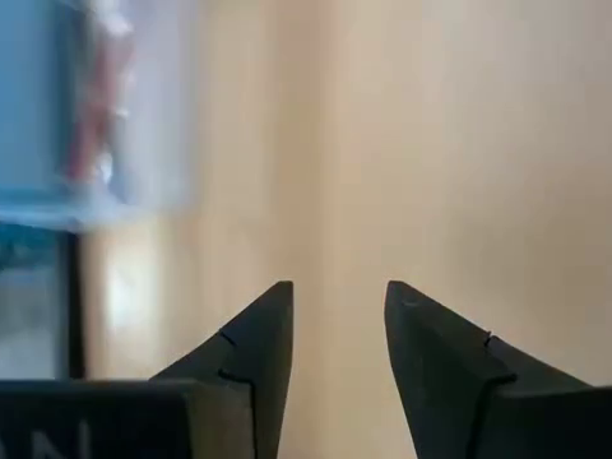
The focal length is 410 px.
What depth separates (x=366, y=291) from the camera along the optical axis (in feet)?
0.75

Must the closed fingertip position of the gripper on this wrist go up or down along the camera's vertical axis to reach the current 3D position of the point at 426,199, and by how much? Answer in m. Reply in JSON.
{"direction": "up", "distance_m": 0.035}

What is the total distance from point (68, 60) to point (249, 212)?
0.21 meters

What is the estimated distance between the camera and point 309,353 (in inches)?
9.83

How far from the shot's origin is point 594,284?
0.18 m

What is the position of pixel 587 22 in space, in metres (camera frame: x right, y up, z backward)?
(0.119, 0.088, -0.175)

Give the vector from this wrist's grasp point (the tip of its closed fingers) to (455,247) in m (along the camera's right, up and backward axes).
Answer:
(0.065, 0.011, -0.096)

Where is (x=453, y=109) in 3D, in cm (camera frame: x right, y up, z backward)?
(7.2, 5.9, -20.3)

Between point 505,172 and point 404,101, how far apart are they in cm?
6.2

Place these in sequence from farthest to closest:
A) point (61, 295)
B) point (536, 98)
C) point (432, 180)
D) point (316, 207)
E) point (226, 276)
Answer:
1. point (61, 295)
2. point (226, 276)
3. point (316, 207)
4. point (432, 180)
5. point (536, 98)

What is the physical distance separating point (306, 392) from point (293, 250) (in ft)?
0.28

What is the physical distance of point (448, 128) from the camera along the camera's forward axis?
205mm

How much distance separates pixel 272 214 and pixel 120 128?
0.510 ft

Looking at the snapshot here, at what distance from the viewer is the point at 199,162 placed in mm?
286

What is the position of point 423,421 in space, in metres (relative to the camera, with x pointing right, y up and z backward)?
(0.023, -0.038, -0.081)

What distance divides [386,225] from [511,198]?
62 mm

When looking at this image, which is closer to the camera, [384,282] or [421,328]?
[421,328]

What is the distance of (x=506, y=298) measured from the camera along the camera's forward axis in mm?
195

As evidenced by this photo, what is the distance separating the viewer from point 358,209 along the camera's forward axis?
23.0 centimetres

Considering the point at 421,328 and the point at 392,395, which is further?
the point at 392,395

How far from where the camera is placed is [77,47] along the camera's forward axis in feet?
1.10

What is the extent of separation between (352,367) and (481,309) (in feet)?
0.26

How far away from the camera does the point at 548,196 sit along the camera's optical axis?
0.605 ft

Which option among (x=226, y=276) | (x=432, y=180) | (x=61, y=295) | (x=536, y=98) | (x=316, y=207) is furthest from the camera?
(x=61, y=295)

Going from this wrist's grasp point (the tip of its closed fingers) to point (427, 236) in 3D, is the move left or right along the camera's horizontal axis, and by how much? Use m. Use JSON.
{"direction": "right", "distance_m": 0.053}

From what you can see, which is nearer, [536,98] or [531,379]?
[531,379]

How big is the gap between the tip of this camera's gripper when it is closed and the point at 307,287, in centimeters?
14.0
